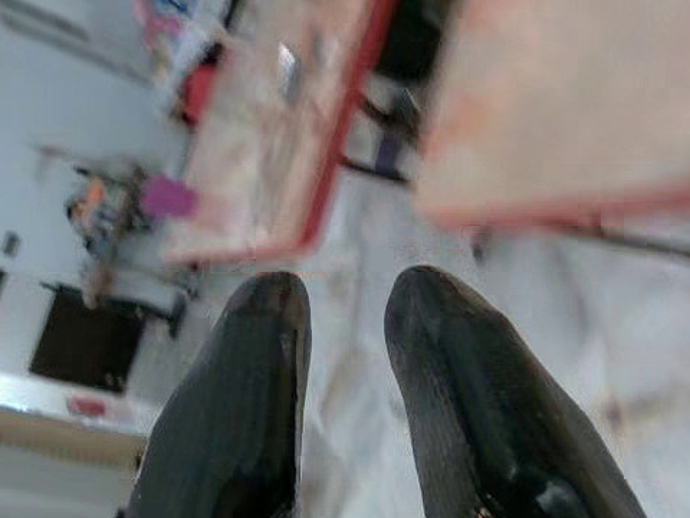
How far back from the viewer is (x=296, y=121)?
48.7 centimetres

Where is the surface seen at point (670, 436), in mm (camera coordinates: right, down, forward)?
(485, 265, 918)

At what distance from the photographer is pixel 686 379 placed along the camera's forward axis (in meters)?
0.93

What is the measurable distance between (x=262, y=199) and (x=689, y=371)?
762mm

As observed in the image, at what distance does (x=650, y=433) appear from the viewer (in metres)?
0.95

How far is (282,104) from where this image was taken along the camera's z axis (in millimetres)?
546

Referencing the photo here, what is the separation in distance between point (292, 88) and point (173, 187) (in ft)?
1.22

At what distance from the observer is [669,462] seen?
0.91 metres

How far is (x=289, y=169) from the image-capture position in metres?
0.49

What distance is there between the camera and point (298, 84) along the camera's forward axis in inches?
20.46

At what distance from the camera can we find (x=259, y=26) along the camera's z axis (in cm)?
86.8

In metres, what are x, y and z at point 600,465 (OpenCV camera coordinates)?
(0.026, 0.021, 0.063)

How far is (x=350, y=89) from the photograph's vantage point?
484mm

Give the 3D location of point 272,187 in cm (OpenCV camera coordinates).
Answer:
(-6.0, -5.8, 48.2)
